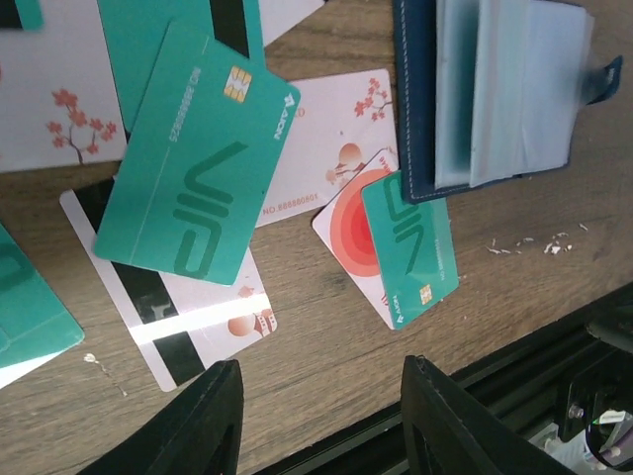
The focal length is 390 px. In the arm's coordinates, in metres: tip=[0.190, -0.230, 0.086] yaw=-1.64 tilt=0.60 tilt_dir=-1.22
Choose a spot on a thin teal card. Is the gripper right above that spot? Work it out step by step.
Thin teal card: at (38, 329)
Going straight down, the gripper lands at: (223, 293)
Error right in the image ≈ -0.064 m
Error up in the image ≈ 0.000 m
Image right, in the arm's axes = (cos(yaw), sin(yaw)) = (cos(-1.64), sin(-1.64)) = (-0.069, -0.998)
Image up, in the arm's axes = (-sin(yaw), cos(yaw)) = (0.998, -0.069)
Move = error right × image right + error up × image up = -0.064 × (-0.069, -0.998) + 0.000 × (0.998, -0.069) = (0.004, 0.064) m
Goal = tip + move = (0.190, -0.230) + (0.004, 0.064) = (0.194, -0.166) m
Length of the move = √(0.004² + 0.064²) = 0.064 m
Lined up (within 0.02 m)? 0.064 ≥ 0.02, so no
